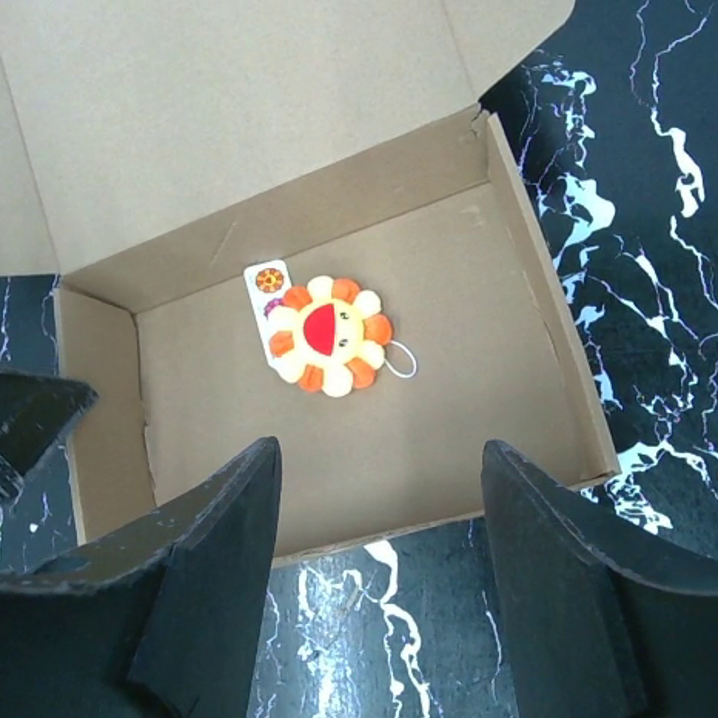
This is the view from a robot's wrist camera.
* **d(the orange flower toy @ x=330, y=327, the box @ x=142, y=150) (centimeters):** 14
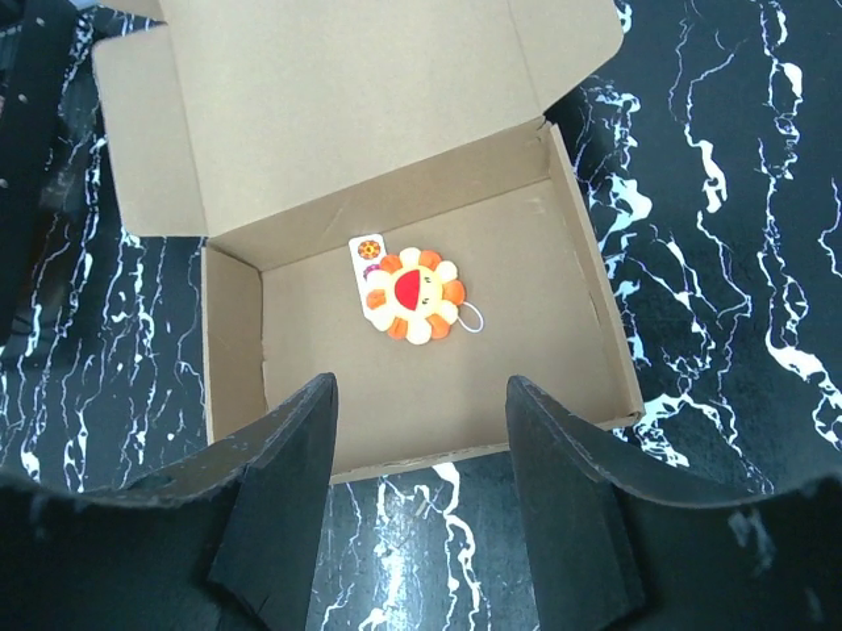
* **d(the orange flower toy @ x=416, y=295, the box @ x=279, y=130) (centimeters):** 15
